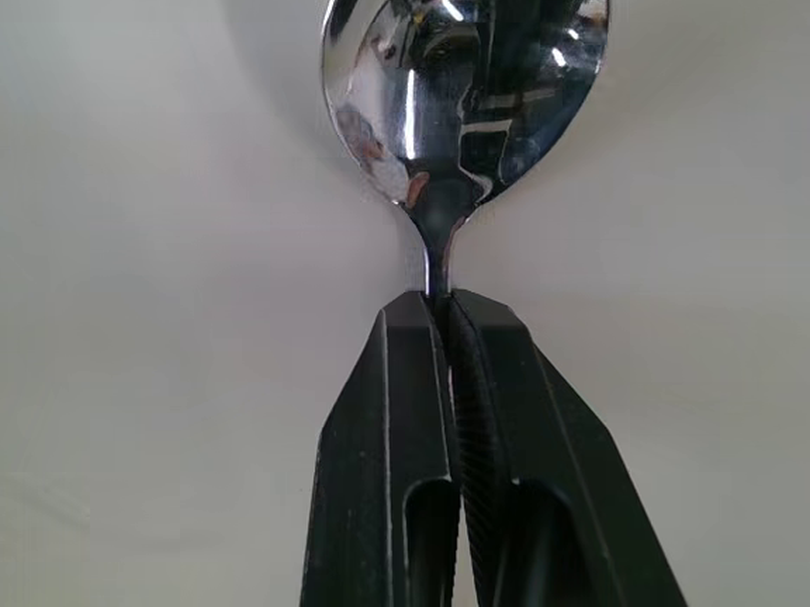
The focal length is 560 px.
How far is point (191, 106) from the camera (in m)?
0.102
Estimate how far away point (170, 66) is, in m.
0.101
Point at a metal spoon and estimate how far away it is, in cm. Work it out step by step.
Pixel: (464, 38)
Edges: (331, 115), (573, 115)
Apparent size = 573 − 331 = 242 px
True size ≈ 4.0 cm
Depth = focal length × true size ÷ apparent size = 560 × 4.0 ÷ 242 = 9.3 cm
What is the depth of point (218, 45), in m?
0.100
